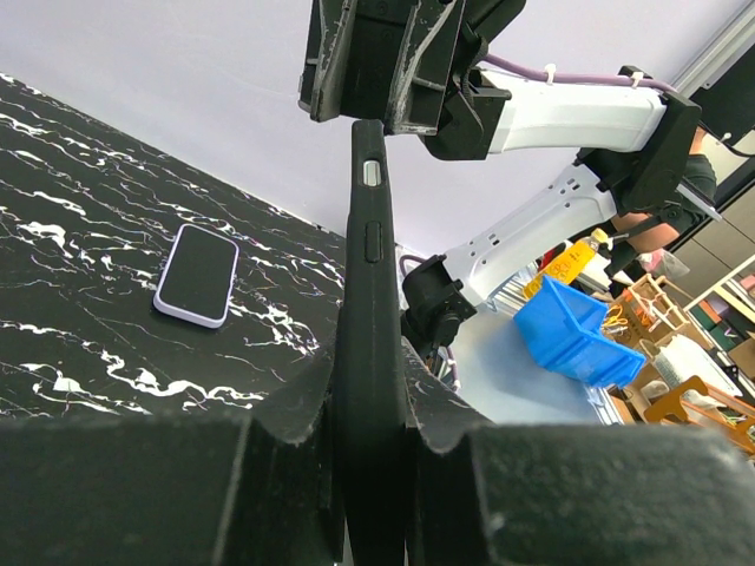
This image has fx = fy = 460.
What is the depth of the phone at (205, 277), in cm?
50.7
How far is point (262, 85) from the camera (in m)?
0.697
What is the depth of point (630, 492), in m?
0.031
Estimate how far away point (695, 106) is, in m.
0.416
